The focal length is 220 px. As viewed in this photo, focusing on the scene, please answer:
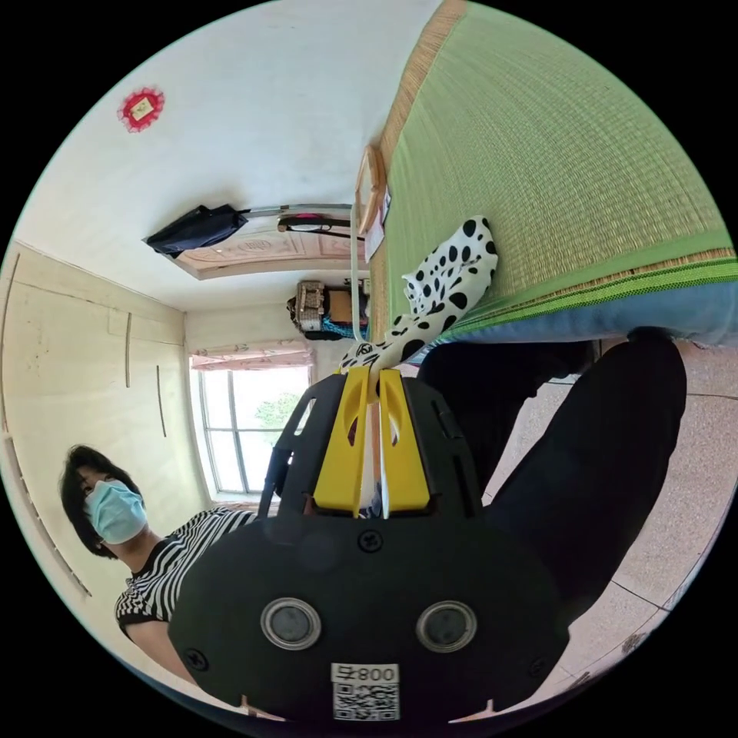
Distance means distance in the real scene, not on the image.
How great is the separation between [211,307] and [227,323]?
0.406 meters

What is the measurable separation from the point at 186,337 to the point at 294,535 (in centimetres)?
437.7

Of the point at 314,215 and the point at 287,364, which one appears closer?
the point at 314,215

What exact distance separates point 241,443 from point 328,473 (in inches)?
172.60

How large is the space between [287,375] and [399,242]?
123.13 inches

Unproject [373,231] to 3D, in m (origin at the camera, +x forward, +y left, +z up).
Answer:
(0.928, -0.004, 0.697)

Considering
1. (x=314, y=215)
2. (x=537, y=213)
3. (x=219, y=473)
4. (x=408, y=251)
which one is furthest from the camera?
(x=219, y=473)

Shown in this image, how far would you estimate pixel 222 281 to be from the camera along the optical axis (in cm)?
213.6

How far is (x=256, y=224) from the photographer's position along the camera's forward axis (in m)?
1.242

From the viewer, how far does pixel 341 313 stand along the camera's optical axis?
8.769ft

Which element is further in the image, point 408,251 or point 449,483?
point 408,251

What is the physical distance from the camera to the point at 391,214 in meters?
0.705

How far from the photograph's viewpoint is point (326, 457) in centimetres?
7.1

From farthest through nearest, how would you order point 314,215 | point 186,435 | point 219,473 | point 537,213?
point 219,473 > point 186,435 > point 314,215 > point 537,213

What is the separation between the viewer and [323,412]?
8.8 cm

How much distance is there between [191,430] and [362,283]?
389.8 centimetres

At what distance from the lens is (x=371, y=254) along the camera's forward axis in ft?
3.322

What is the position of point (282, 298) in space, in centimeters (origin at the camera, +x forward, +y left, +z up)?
(293.2, 133.3, 110.1)

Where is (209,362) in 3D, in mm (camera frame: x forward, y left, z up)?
(3029, 2743, 179)

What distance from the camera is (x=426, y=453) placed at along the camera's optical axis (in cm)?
7.3

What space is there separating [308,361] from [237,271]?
1.639m

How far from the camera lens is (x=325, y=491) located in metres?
0.061

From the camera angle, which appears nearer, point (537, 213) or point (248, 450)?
point (537, 213)
